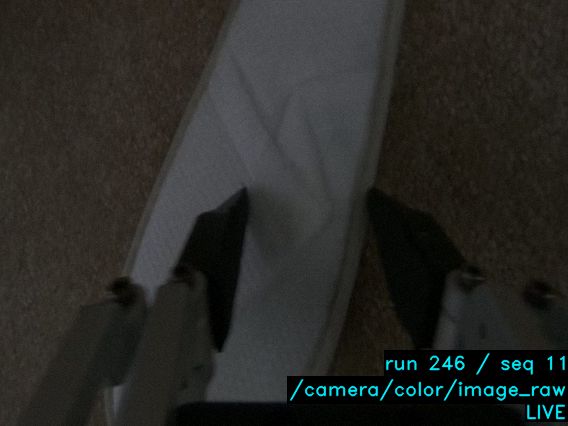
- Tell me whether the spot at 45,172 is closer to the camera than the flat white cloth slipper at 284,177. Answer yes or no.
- No
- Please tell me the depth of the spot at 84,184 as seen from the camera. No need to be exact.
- Approximately 182 millimeters
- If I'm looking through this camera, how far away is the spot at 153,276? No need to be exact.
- Approximately 155 millimeters
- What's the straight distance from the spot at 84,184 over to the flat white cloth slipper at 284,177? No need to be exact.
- Approximately 136 millimeters
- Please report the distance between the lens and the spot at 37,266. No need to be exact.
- Approximately 184 millimeters
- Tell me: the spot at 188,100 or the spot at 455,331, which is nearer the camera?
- The spot at 455,331
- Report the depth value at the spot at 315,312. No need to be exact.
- Approximately 132 millimeters
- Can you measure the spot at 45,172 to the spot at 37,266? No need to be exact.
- Approximately 47 millimeters
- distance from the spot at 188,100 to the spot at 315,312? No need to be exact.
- Approximately 115 millimeters
